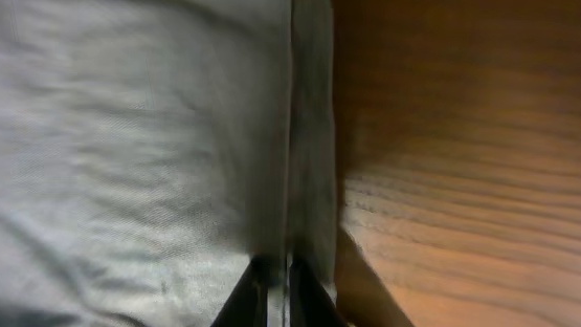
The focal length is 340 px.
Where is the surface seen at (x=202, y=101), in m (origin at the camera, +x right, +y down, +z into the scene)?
(-0.026, -0.018, 0.098)

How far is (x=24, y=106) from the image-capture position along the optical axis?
0.10m

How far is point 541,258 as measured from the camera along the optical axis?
0.11 meters

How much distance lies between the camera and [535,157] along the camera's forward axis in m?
0.10

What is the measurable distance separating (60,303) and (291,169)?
0.12 m

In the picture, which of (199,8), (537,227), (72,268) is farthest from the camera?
(72,268)

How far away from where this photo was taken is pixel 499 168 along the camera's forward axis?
0.329 ft

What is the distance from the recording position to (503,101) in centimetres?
9.2

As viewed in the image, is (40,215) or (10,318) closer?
(40,215)

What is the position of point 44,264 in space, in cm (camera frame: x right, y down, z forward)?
(-9.9, 4.1, 13.2)

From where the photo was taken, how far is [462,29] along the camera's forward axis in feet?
0.28

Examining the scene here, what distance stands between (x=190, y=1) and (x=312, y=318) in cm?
8.0

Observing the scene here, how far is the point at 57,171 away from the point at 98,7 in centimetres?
5.9

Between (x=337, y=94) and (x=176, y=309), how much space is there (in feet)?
0.35

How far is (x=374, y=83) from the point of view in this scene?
0.09 m

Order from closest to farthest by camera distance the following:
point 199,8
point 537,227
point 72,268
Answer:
1. point 199,8
2. point 537,227
3. point 72,268

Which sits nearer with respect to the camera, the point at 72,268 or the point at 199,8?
the point at 199,8

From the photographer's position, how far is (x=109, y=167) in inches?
4.38

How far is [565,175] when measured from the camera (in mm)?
100

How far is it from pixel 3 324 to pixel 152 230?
10.2 cm

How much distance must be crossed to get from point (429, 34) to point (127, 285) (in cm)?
13.7

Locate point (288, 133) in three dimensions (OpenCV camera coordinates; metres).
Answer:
(-0.001, -0.009, 0.100)

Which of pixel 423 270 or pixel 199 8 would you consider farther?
pixel 423 270
